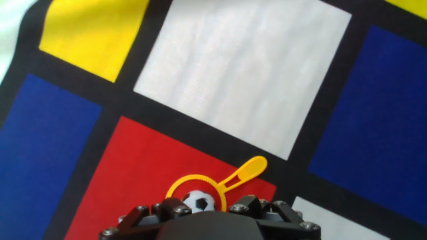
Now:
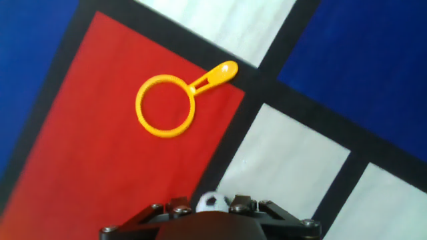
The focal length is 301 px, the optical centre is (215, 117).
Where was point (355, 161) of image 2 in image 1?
out of view
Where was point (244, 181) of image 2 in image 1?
out of view
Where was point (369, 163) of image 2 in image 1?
out of view
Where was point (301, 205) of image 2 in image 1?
out of view
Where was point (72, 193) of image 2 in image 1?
out of view
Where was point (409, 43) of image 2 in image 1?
out of view
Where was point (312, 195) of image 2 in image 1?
out of view
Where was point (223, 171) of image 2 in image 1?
out of view
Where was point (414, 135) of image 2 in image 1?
out of view
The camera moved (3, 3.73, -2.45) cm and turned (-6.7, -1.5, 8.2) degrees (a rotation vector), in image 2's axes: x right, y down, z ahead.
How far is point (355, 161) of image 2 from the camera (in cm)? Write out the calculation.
Match in image 1: out of view, so can't triangulate
Estimated depth ≈ 32.2 cm
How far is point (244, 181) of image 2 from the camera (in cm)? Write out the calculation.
Match in image 1: out of view, so can't triangulate
Estimated depth ≈ 33.0 cm
